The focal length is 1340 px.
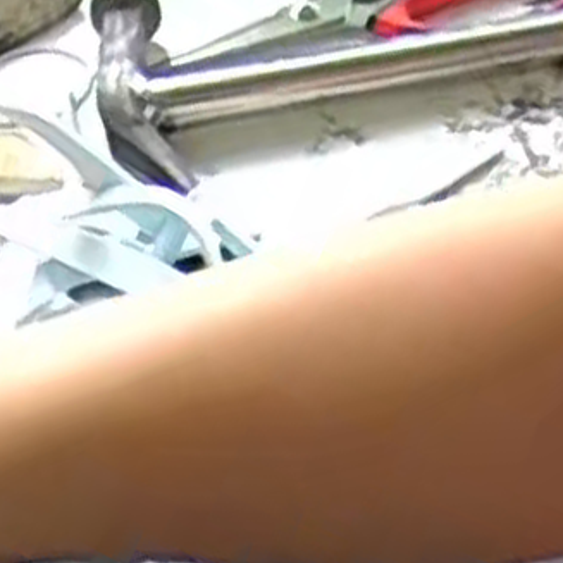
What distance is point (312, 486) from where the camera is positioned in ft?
1.048

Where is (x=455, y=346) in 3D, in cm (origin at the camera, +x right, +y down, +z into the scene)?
(3.9, 1.5, 30.1)

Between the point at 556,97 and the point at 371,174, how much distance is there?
88 millimetres

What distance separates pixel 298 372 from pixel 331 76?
0.810 feet

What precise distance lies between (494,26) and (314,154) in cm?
9.6

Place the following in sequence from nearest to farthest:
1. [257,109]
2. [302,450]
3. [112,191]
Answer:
1. [302,450]
2. [112,191]
3. [257,109]

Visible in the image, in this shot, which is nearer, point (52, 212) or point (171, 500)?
point (171, 500)

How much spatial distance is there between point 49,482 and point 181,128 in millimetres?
222

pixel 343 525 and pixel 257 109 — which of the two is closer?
pixel 343 525

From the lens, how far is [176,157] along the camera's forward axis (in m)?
0.503

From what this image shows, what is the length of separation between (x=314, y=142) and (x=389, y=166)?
3.2 centimetres

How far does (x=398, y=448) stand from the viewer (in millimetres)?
314

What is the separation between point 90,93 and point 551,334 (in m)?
0.280

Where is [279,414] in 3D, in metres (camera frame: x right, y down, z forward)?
(0.000, 0.030, 0.313)

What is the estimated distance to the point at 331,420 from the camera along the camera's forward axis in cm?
31.3

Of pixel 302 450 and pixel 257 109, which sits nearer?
pixel 302 450

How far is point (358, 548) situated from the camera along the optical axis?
0.326 meters

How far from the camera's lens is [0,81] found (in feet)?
1.803

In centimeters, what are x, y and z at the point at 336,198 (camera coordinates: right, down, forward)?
(2.1, -3.1, 50.5)

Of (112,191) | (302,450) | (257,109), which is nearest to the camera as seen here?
(302,450)

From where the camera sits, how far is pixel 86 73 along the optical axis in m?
0.550

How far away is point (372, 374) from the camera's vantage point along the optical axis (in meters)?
0.307

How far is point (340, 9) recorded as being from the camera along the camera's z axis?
562 millimetres
